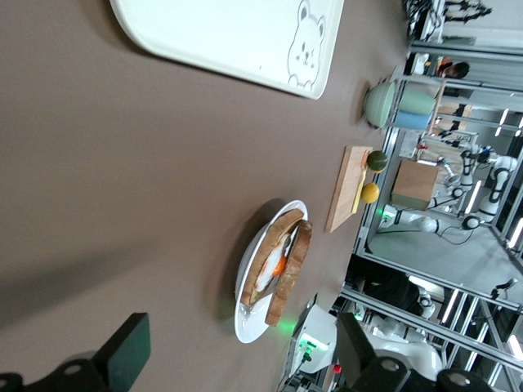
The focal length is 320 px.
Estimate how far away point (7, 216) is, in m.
0.162
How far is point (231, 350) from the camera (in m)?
0.501
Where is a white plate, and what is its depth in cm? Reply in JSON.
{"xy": [249, 318], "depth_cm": 46.9}
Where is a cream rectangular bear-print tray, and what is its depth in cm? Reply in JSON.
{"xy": [274, 44], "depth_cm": 34.2}
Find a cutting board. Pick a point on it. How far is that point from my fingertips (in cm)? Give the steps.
Where the fingertips would meet: pixel (244, 319), depth ≈ 16.4 cm
Cutting board: pixel (355, 157), depth ≈ 85.4 cm
Ahead = object depth − fingertip depth = 85.4 − 16.4 = 69.0 cm
Right of the fingertips ≈ 25.6 cm
Down from the fingertips ≈ -17.7 cm
Total distance = √(ahead² + right² + down²) = √(69.0² + 25.6² + (-17.7)²) = 75.7 cm
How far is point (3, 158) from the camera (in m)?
0.154
